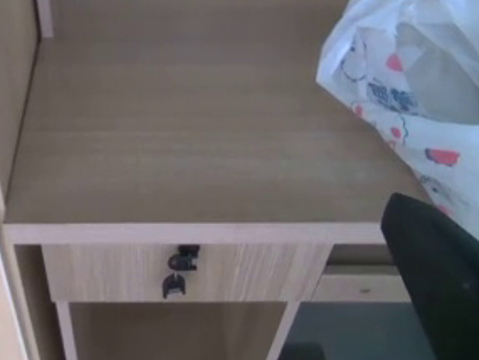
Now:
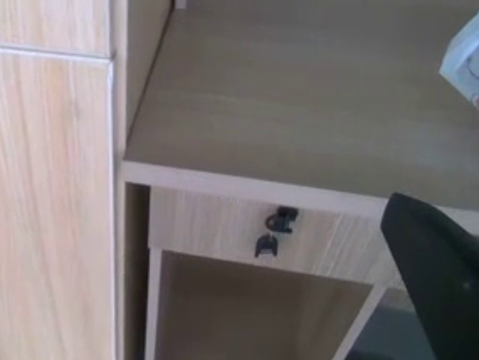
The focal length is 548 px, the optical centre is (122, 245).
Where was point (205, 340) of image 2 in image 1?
out of view
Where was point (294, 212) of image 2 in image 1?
[196, 249]
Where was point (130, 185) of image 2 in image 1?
[19, 247]
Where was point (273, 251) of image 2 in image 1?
[181, 289]
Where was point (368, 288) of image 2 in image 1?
[283, 305]
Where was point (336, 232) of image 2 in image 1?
[242, 261]
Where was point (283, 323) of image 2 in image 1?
[209, 333]
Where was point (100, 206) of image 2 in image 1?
out of view
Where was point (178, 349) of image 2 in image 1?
out of view
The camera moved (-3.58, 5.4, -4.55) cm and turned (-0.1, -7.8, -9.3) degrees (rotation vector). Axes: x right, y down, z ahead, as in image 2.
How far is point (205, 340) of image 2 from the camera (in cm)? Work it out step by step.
Same point in image 1: out of view, so can't triangulate
Estimated depth ≈ 109.5 cm
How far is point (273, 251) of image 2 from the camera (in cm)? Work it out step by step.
Same point in image 1: (181, 289)
Lens distortion: small
Corrected for the turn = (181, 289) rotated by (0.1, 7.8, 9.3) degrees = (250, 304)
Disparity in y = 304 - 251 = 53 px
Pixels from centre = 304 - 245 = 59 px
Depth = (focal length · move down - pixels from centre · move ahead) / disparity = (548 · 5.4 - 59 · (-4.55)) / 53 = (2959.2 - (-268.45)) / 53 = 3227.65 / 53 = 60.9 cm
